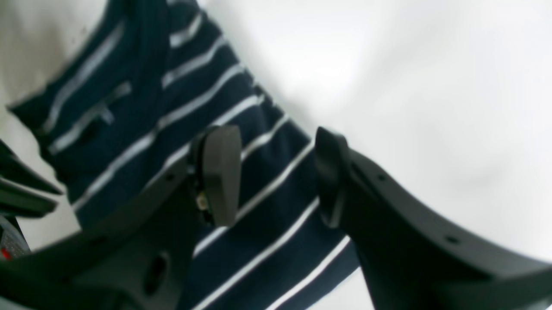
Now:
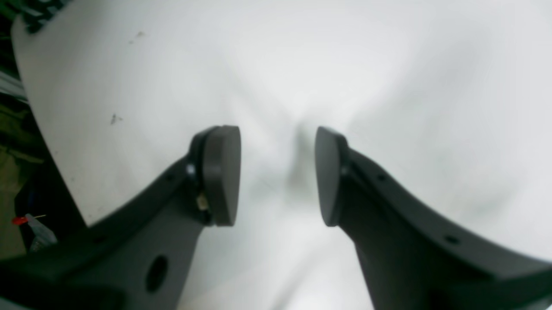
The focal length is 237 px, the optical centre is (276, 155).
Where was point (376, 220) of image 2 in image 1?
on the gripper
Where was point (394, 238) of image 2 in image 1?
on the gripper
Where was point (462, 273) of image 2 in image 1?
on the gripper
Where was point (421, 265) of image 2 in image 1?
on the gripper
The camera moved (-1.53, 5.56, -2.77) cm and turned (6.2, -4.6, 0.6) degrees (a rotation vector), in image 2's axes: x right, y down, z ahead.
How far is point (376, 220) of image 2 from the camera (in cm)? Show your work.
In image 1: it moves with the camera, so can't triangulate
Depth ≈ 7.2 cm
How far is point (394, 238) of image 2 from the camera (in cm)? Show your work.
In image 1: it moves with the camera, so can't triangulate
Depth ≈ 6.4 cm
